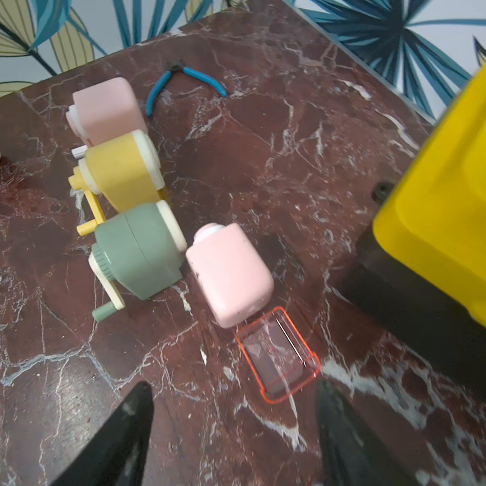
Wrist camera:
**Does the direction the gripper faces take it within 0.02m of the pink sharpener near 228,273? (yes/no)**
no

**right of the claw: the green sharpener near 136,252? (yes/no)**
no

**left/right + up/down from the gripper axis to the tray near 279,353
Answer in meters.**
right 0.044m, then down 0.123m

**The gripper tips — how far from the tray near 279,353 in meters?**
0.184m

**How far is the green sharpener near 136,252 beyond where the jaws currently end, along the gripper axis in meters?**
0.134m

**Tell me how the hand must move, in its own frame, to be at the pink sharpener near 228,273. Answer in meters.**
left 0.004m, then down 0.031m, then forward 0.120m

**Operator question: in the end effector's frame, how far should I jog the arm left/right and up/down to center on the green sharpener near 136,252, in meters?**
left 0.081m, then down 0.022m

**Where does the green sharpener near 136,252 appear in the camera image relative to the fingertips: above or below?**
above

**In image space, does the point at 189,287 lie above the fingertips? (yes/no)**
yes

